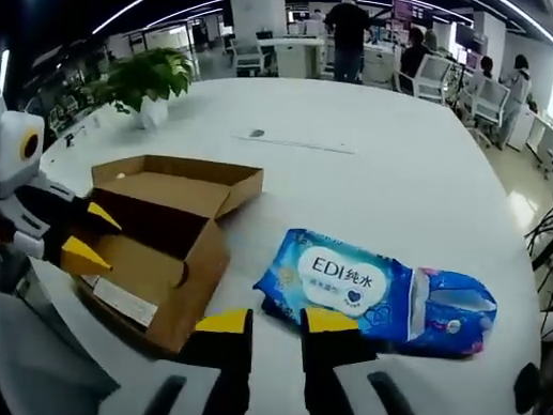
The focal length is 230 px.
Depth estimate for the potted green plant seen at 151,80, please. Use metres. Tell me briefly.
Approximately 0.564 metres.
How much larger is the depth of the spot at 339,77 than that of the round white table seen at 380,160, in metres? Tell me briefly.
1.940 metres behind.
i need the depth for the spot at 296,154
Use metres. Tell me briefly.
Estimated at 0.484 metres.
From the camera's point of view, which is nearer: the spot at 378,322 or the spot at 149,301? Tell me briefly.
The spot at 378,322 is the nearer one.
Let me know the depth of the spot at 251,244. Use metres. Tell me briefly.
Somewhere near 0.331 metres.
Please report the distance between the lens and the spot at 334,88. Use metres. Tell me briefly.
Approximately 0.822 metres.
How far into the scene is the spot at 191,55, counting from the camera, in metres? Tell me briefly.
About 4.461 metres.
